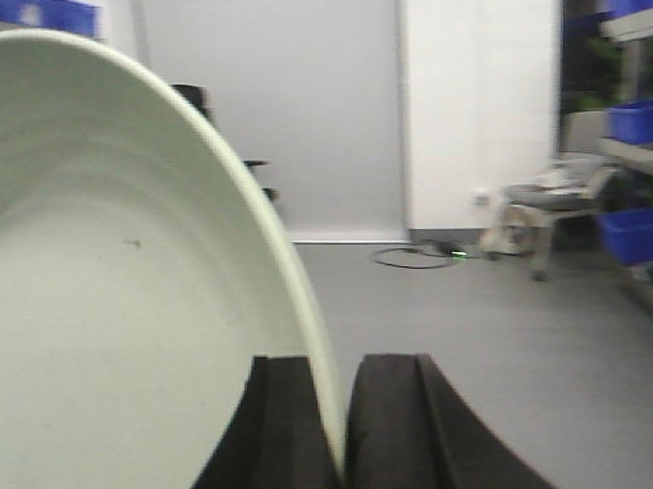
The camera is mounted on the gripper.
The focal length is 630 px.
Q: Please report the distance between the lens and the point at (87,211).
A: 177mm
Q: how far away is the point at (416,256) from the point at (168,273)
A: 3428mm
Q: The point at (62,64) — depth?
A: 150mm
Q: Let me check the distance from the point at (69,289) to the point at (265,440).
A: 113mm
Q: What's the distance to the point at (168,273) from the camera position?
A: 166mm
Q: Farther one, the point at (58,405) or the point at (265,440)?
A: The point at (58,405)
Q: Estimate how far from the lens the point at (69,289) is.
A: 181mm
